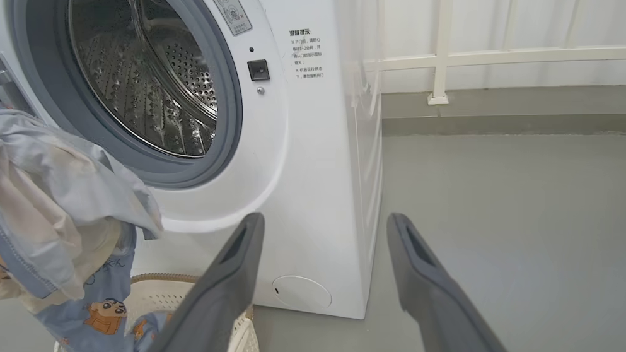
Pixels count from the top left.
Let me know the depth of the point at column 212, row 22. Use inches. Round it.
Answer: 12 in.
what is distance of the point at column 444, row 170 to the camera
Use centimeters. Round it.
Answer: 87 cm.
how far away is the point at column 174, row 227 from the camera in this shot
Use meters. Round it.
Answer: 0.50 m.
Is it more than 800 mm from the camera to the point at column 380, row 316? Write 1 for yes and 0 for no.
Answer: 0
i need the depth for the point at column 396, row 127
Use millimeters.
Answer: 1037 mm.
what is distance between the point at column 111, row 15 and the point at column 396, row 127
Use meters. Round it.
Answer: 0.82 m.
